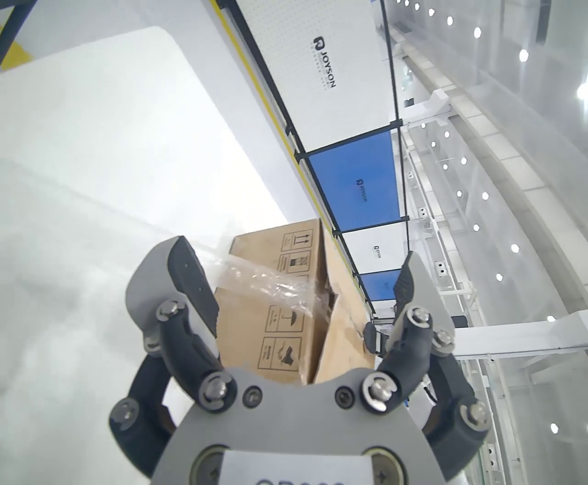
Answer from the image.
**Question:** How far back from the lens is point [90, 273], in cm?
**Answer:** 19.5 cm from the camera.

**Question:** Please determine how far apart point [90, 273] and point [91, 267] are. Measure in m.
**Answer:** roughly 0.006 m

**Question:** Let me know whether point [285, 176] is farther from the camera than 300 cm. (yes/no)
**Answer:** no

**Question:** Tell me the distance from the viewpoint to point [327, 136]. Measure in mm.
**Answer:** The depth is 2353 mm.

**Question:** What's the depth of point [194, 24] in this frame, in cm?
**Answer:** I'd estimate 129.0 cm.

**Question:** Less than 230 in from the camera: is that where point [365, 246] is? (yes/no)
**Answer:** yes

